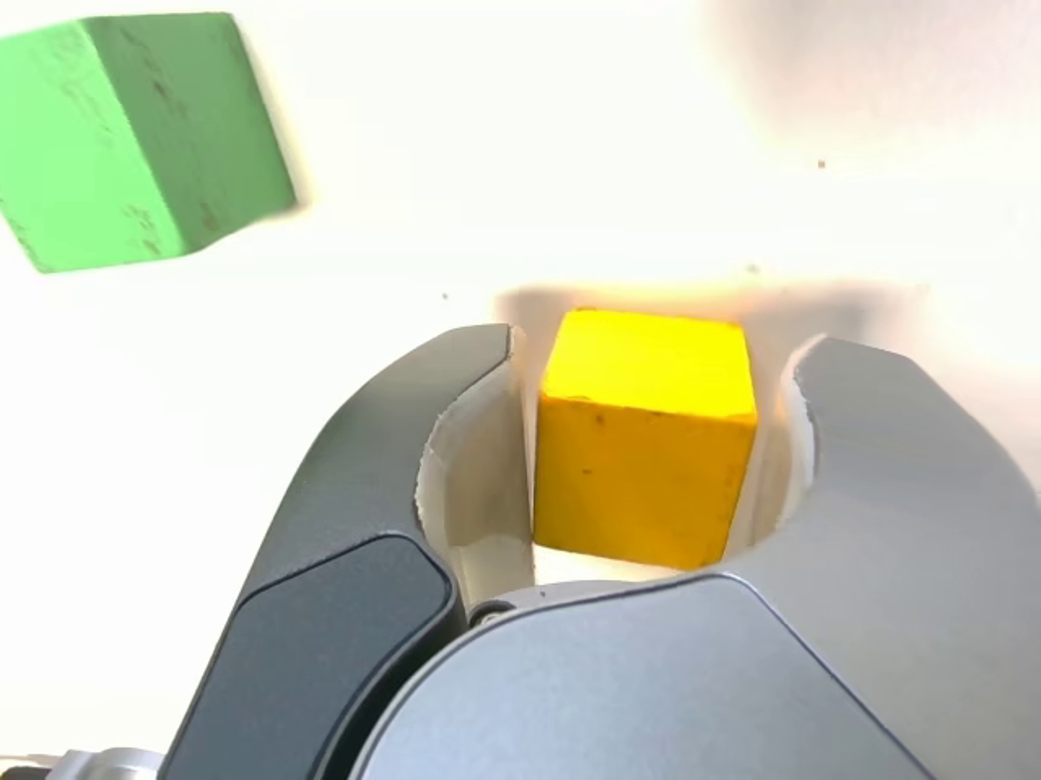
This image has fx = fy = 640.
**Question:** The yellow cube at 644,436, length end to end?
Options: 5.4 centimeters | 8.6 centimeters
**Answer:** 5.4 centimeters

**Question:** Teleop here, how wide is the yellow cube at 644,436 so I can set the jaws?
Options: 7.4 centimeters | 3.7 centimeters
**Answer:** 3.7 centimeters

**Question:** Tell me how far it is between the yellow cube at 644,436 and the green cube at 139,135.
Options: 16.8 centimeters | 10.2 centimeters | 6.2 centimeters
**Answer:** 10.2 centimeters

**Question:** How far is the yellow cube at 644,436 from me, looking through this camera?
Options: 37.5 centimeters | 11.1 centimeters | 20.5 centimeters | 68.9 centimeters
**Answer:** 11.1 centimeters

